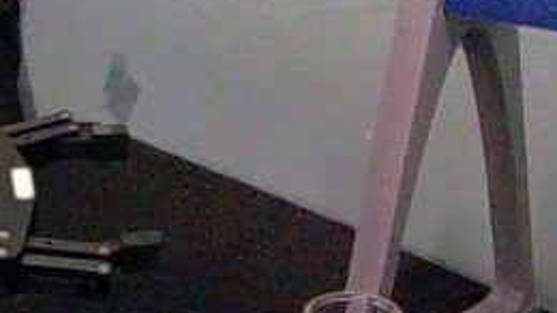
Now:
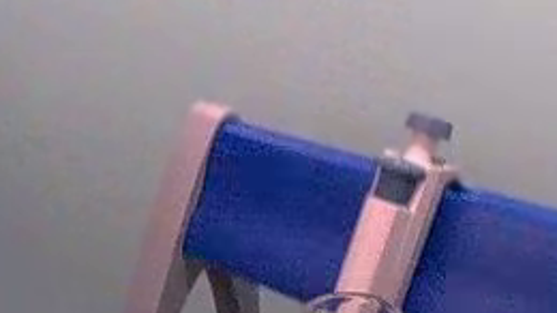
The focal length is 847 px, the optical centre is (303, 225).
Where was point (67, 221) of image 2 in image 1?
[290, 44]
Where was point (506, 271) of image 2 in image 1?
out of view
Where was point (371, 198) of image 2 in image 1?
out of view
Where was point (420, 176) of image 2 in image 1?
out of view
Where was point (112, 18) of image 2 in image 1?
out of view
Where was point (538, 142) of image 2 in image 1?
out of view
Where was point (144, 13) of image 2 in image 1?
out of view
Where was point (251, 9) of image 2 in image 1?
out of view
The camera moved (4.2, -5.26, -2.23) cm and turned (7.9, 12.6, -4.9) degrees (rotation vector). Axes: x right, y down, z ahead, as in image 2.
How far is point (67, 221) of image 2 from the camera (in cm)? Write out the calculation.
Match in image 1: (290, 44)
Lens distortion: small
Corrected for the turn = (290, 44) rotated by (-7.9, -12.6, 4.9) degrees = (113, 152)
Shift in y = 152 - 221 = -69 px
Pixels from centre = 152 - 225 = -73 px
Depth = (focal length * move down - pixels from centre * move ahead) / shift = (847 * (-5.26) - (-73) * (-2.23)) / (-69) = (-4455.22 - 162.79) / (-69) = -4618.01 / (-69) = 66.9 cm
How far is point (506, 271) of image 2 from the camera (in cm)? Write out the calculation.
Match in image 1: out of view, so can't triangulate
Depth ~ 31.9 cm
